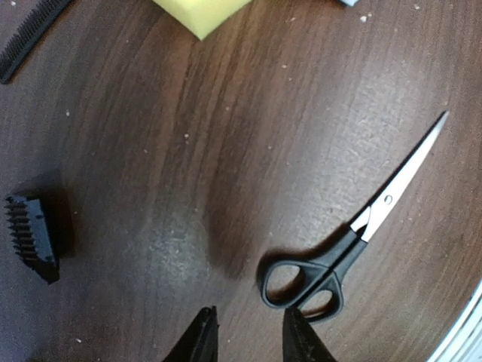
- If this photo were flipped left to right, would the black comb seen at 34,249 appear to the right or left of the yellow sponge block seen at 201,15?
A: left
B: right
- B
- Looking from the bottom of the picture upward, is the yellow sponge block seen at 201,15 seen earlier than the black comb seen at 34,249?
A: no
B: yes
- A
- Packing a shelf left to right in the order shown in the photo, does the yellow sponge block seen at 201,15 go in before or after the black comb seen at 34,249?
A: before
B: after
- B
